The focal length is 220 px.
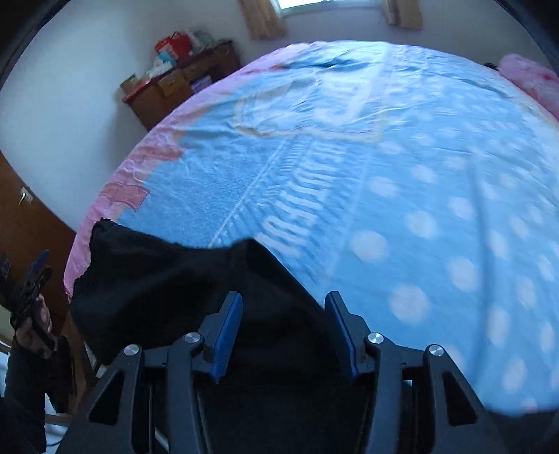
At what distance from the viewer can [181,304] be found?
6.52 inches

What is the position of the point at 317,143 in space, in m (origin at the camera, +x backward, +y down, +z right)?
(-0.261, -0.128, 0.048)

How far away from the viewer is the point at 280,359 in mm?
132

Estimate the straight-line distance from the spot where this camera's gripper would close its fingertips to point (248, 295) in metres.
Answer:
0.04

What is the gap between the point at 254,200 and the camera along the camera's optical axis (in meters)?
0.23

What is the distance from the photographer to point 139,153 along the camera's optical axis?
41.1 centimetres

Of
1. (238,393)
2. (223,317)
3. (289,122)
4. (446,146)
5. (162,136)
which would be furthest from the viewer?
(162,136)

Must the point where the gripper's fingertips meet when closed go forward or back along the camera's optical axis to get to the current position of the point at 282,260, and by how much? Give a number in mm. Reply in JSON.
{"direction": "forward", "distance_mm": 56}

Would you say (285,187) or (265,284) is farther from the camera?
(285,187)

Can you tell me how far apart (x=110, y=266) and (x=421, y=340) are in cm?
34.1

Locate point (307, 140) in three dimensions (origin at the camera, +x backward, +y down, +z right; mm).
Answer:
(-269, -136, 35)

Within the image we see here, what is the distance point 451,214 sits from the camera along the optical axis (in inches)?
6.12

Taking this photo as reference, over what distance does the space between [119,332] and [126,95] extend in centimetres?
222.5

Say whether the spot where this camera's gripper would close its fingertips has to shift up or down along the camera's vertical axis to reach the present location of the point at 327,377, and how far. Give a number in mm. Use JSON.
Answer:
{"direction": "down", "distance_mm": 56}

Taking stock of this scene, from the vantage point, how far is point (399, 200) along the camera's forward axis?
18.2 cm

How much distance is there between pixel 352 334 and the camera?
0.08 m

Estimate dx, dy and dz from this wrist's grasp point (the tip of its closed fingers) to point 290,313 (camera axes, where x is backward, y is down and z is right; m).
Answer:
(-0.017, 0.016, 0.005)

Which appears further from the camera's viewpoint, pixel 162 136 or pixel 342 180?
pixel 162 136

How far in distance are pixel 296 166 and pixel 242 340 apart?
0.20 m

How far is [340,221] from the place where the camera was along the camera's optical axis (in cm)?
18.9

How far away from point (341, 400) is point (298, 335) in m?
0.06

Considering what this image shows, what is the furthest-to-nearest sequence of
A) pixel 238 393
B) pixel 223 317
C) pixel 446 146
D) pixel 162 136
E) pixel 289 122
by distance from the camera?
pixel 162 136 > pixel 289 122 > pixel 446 146 > pixel 238 393 > pixel 223 317

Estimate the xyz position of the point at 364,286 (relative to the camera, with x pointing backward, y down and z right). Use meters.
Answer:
(-0.153, 0.035, 0.063)

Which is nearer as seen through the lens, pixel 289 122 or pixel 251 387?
pixel 251 387

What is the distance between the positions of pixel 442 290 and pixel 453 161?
166 millimetres

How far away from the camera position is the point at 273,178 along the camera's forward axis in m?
0.24

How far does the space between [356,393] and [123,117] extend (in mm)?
2357
